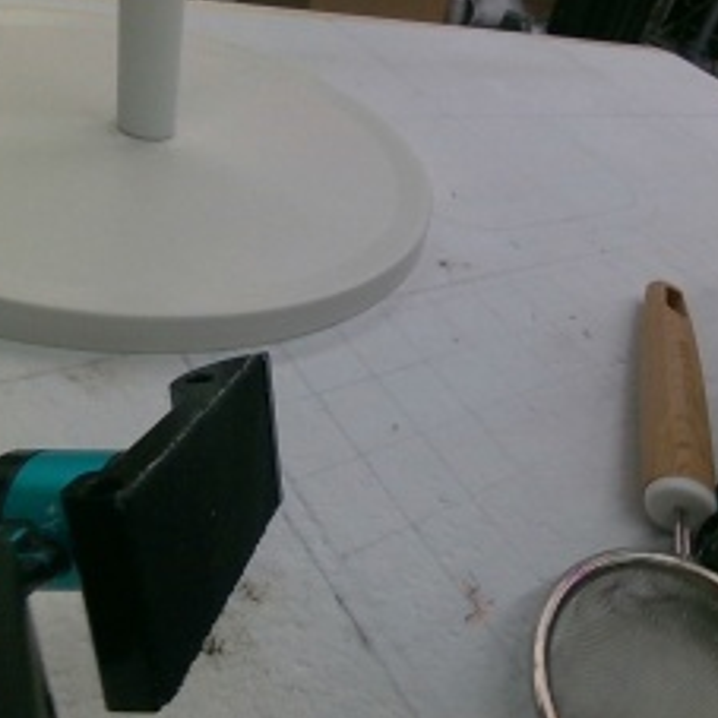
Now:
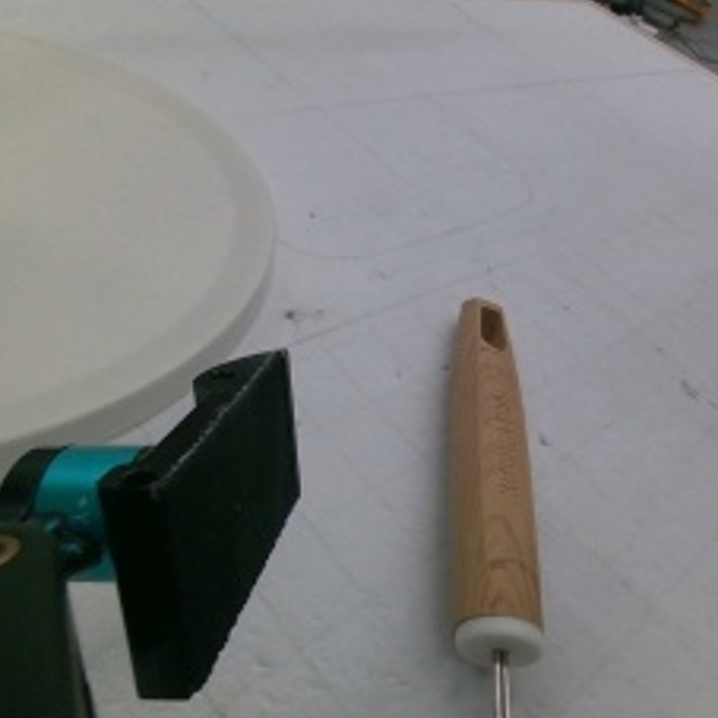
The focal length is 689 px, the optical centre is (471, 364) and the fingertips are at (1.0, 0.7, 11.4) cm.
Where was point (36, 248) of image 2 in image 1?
[252, 190]
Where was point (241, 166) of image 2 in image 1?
[399, 149]
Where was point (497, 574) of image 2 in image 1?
[682, 451]
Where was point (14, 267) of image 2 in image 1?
[237, 201]
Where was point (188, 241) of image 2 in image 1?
[362, 199]
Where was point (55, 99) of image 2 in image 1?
[256, 88]
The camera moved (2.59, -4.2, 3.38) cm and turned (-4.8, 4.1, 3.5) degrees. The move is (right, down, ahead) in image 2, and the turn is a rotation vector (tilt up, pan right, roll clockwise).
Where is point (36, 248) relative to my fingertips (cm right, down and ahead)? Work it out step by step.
In image 1: (252, 190)
Lens distortion: small
With the camera's turn undone = (252, 190) rotated by (4.8, -4.1, -3.5) degrees = (177, 138)
Disparity in x = 177 - 36 = 141 px
Pixels from centre = 177 - 471 = -294 px
Depth = (focal length * move right - pixels from centre * move ahead) / disparity = (689 * 2.59 - (-294) * 3.38) / 141 = (1784.51 - (-993.72)) / 141 = 2778.23 / 141 = 19.7 cm
Right of the camera = (x - centre x) * depth / focal length = (36 - 471) * 19.7 / 689 = -12.4 cm
Down from the camera = (y - centre y) * depth / focal length = (248 - 364) * 19.7 / 689 = -3.3 cm
Offset = (right, down, depth) - fingertips = (-12.4, -3.3, 19.7) - (1.0, 0.7, 11.4) = (-13.4, -4.0, 8.3) cm
Between the fingers? no
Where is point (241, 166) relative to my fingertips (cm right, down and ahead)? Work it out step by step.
In image 1: (399, 149)
Lens distortion: small
With the camera's turn undone = (399, 149) rotated by (4.8, -4.1, -3.5) degrees = (330, 88)
Disparity in x = 330 - 241 = 89 px
Pixels from centre = 330 - 471 = -141 px
Depth = (focal length * move right - pixels from centre * move ahead) / disparity = (689 * 2.59 - (-141) * 3.38) / 89 = (1784.51 - (-476.58)) / 89 = 2261.09 / 89 = 25.4 cm
Right of the camera = (x - centre x) * depth / focal length = (241 - 471) * 25.4 / 689 = -8.5 cm
Down from the camera = (y - centre y) * depth / focal length = (166 - 364) * 25.4 / 689 = -7.3 cm
Offset = (right, down, depth) - fingertips = (-8.5, -7.3, 25.4) - (1.0, 0.7, 11.4) = (-9.5, -8.0, 14.0) cm
Between the fingers? no
